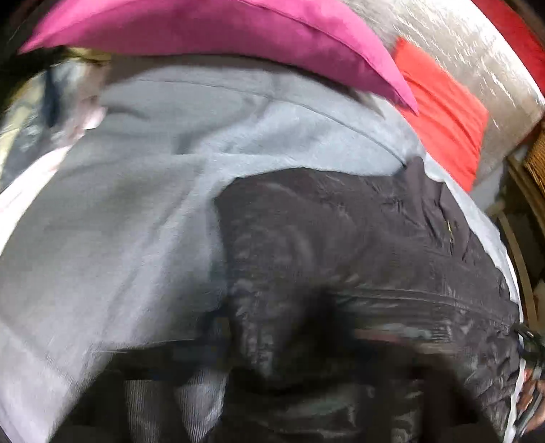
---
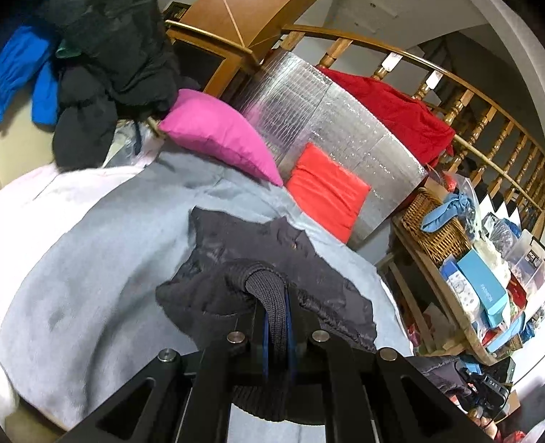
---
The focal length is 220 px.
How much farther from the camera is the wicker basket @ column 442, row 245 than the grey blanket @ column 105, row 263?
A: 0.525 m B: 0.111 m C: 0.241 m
A
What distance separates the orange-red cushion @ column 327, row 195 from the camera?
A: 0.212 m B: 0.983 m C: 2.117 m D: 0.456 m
B
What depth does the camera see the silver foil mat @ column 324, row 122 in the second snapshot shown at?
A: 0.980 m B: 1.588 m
A
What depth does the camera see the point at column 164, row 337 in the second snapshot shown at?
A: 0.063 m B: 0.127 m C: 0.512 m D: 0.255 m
D
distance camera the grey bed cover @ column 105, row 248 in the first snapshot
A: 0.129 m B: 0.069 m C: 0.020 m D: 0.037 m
A
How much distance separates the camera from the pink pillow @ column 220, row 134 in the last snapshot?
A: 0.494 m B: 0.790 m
A
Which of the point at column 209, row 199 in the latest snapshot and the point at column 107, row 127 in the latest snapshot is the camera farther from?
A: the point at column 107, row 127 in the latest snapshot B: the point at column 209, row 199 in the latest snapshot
B
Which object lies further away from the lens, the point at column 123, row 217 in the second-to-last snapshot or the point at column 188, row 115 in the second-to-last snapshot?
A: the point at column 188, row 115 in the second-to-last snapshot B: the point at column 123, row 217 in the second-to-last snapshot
A
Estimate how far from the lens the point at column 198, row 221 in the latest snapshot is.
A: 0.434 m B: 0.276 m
A
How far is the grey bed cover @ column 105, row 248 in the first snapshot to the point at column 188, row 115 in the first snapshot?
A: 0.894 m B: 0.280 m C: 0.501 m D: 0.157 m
D
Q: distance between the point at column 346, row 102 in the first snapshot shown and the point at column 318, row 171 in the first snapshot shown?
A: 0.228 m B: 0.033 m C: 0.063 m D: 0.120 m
D
